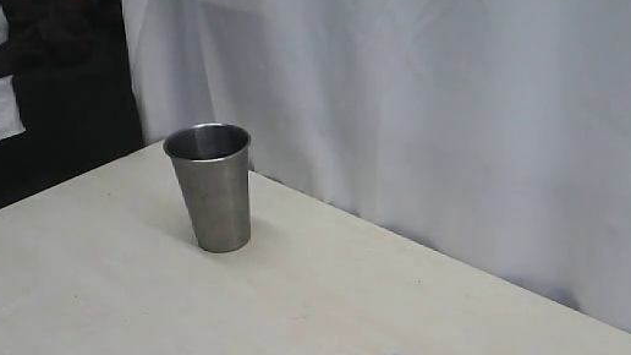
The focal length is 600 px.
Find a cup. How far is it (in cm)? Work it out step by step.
Pixel: (212, 185)
Opposite edges: (207, 124), (207, 251)
Span in pixels = 251 − 124 = 127 px
True span ≈ 14.2 cm
Depth = focal length × true span ÷ span in pixels = 600 × 14.2 ÷ 127 = 67.1 cm
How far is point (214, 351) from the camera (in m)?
0.559
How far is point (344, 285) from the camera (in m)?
0.641
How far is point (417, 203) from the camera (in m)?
0.684
